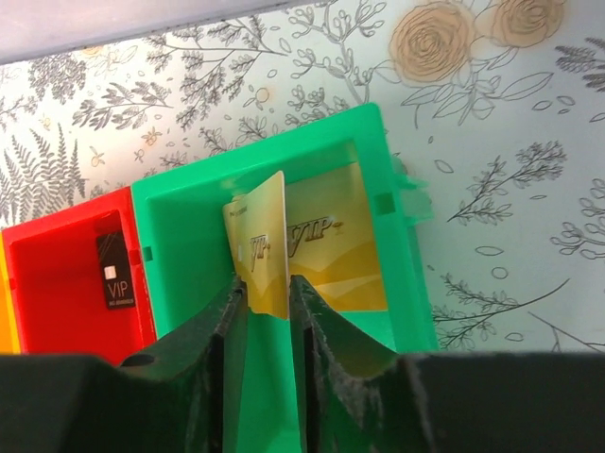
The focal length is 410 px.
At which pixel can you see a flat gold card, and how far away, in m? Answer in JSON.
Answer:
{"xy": [338, 245], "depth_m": 0.201}

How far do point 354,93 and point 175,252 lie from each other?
0.125 m

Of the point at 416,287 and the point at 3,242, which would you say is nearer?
the point at 416,287

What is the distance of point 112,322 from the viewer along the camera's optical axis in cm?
28.4

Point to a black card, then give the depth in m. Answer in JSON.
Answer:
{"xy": [115, 274], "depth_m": 0.275}

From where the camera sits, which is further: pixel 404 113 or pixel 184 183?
pixel 404 113

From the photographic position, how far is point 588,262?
7.18 inches

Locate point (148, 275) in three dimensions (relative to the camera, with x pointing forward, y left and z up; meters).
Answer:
(0.184, 0.071, -0.023)

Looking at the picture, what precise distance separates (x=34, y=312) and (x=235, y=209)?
0.145 meters

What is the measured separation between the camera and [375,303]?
19.5 cm

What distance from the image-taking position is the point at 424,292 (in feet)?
0.684

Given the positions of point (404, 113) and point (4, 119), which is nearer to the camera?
point (404, 113)

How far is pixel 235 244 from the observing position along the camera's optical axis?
22.0 cm

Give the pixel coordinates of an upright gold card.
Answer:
(263, 236)

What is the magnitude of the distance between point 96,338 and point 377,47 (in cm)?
25.6

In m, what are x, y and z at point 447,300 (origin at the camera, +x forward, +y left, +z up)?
(0.207, -0.071, -0.037)

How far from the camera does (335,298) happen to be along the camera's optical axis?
0.204m

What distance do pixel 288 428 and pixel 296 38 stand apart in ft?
0.750

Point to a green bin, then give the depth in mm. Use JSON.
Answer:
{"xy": [178, 226], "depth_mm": 196}

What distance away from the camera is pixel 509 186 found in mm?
194

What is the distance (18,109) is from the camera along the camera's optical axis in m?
0.355

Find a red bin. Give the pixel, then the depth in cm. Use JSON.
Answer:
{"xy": [55, 283], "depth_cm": 25.4}
